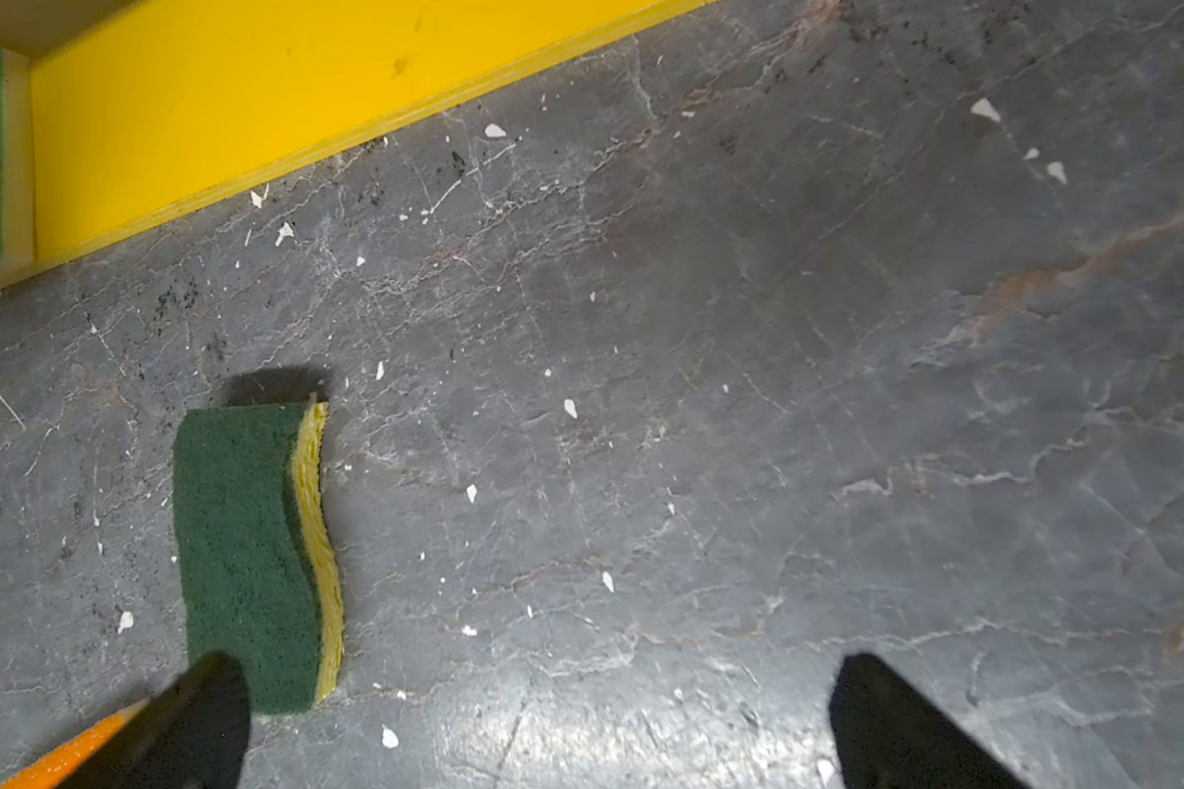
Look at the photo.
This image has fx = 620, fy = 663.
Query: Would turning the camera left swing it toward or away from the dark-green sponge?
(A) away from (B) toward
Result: (B)
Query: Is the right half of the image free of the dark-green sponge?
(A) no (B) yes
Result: (B)
